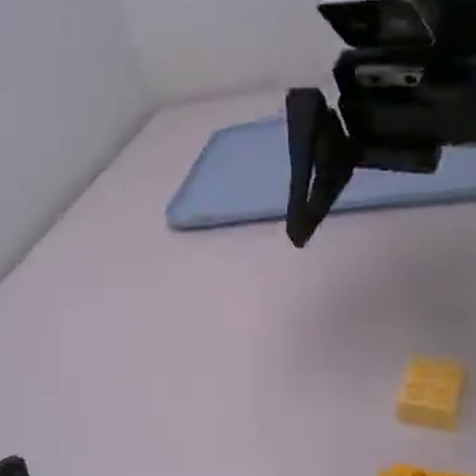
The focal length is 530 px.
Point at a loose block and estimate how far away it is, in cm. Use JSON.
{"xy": [431, 391], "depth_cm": 30.9}
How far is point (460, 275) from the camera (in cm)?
41.2
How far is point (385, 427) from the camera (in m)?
0.312
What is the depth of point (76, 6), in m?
0.746
